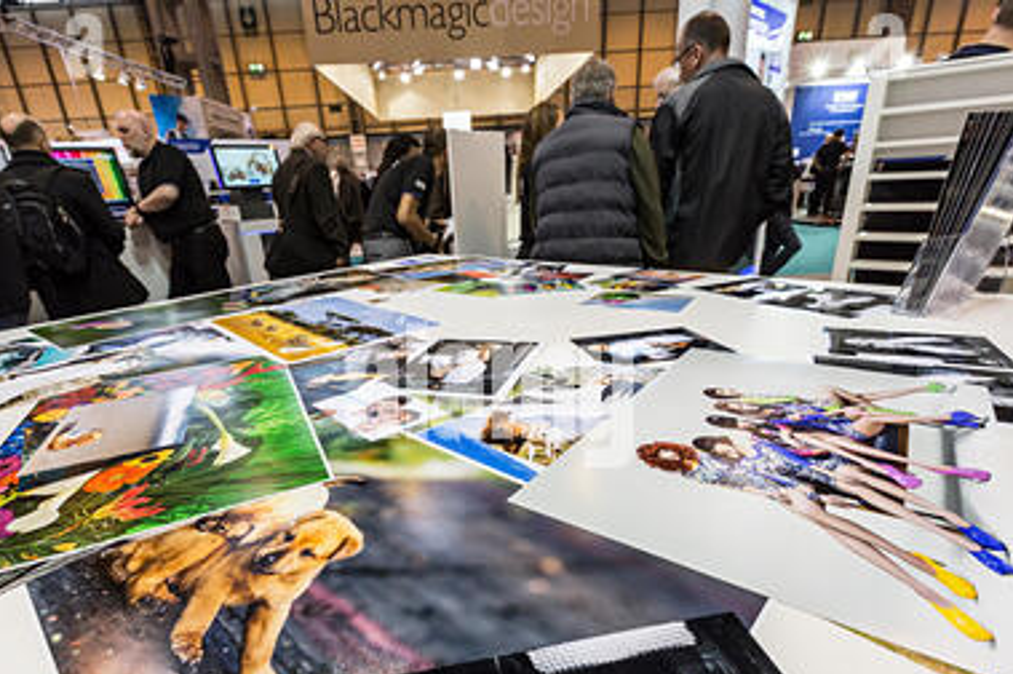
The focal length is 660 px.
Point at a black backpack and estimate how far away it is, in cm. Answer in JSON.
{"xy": [44, 228], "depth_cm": 245.0}
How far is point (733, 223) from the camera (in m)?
2.310
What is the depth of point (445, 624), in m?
0.649
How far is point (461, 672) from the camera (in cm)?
61.2
